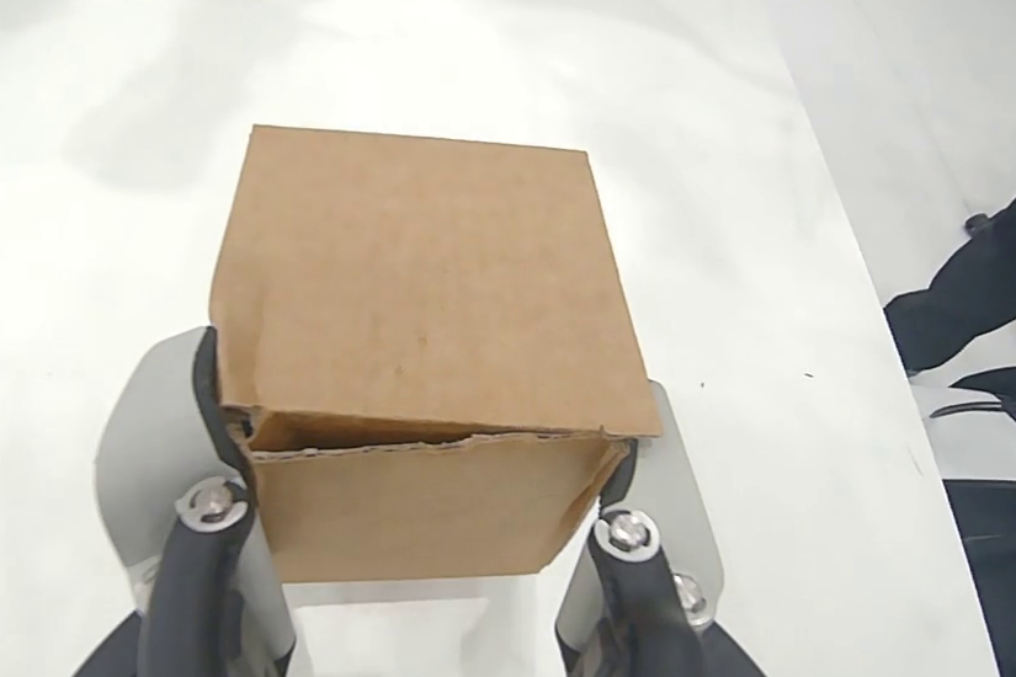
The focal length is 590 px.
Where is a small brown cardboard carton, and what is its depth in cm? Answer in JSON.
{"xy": [436, 380], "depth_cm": 10.4}
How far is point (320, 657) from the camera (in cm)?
18.0
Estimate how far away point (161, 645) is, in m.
0.070
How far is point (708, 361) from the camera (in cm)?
24.9
